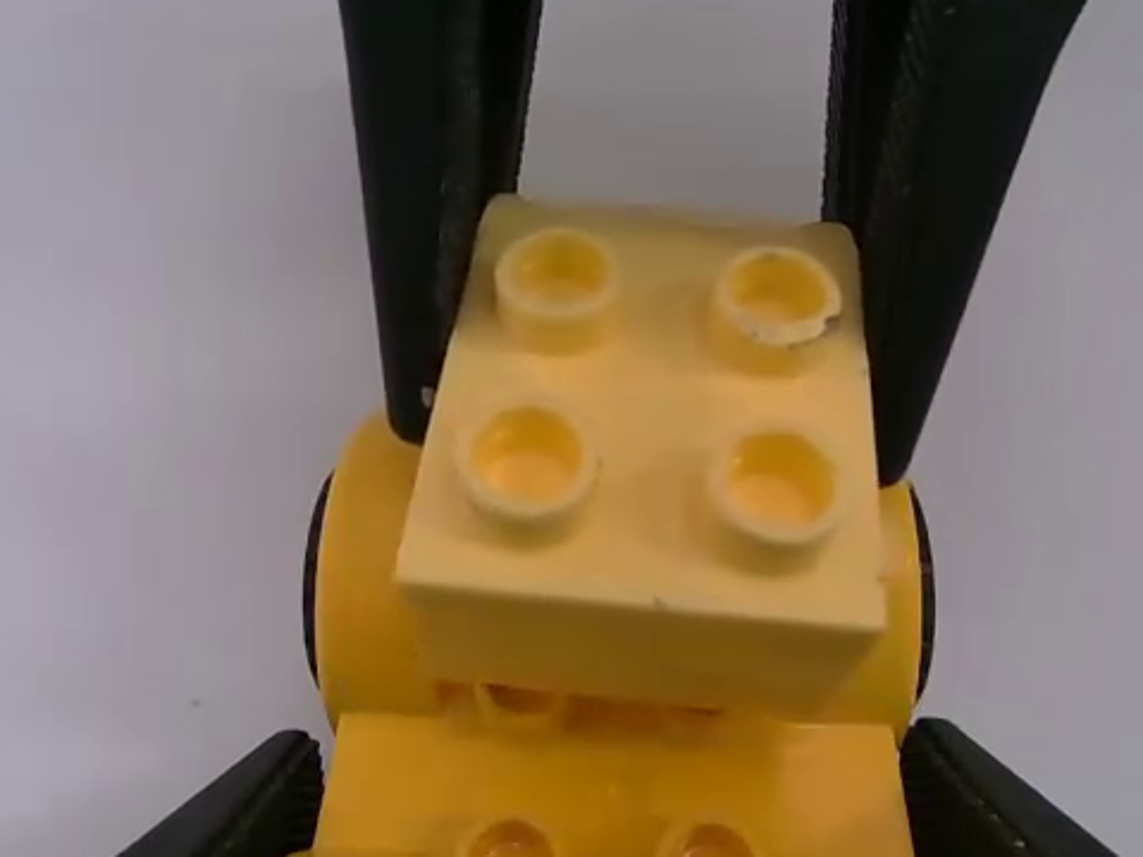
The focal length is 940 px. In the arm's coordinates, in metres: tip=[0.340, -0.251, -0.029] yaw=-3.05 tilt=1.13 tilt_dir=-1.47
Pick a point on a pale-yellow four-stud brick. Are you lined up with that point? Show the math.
Pale-yellow four-stud brick: at (645, 387)
Going straight down, the gripper lands at: (609, 779)
Offset right in the picture ≈ 0.004 m
Offset up in the picture ≈ 0.017 m
Picture right, in the arm's axes = (cos(yaw), sin(yaw)) = (cos(-3.05), sin(-3.05)) = (-0.996, -0.091)
Picture up, in the arm's axes = (-sin(yaw), cos(yaw)) = (0.091, -0.996)
Move = offset right * picture right + offset up * picture up = 0.004 * (-0.996, -0.091) + 0.017 * (0.091, -0.996) = (-0.002, -0.017) m
Target = tip + move = (0.340, -0.251) + (-0.002, -0.017) = (0.338, -0.268) m
Distance to move = sqrt((-0.002)^2 + (-0.017)^2) = 0.017 m
Lined up (within 0.02 m)? 0.017 < 0.02, so yes
